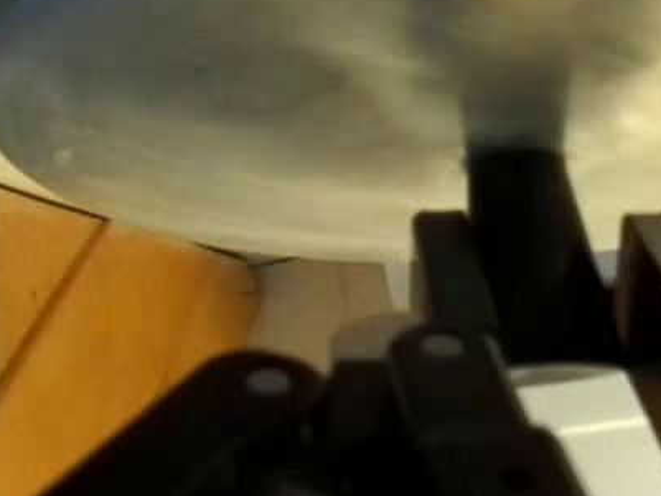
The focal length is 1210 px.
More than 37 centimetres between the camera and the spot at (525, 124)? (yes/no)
No
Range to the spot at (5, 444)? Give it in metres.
Approx. 0.461 metres
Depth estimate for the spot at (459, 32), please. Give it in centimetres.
Approx. 13.9 centimetres
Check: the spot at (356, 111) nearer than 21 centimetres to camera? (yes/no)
Yes
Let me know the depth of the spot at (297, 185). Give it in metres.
Approx. 0.182 metres
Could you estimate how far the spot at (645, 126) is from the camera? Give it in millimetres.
Approx. 168 millimetres
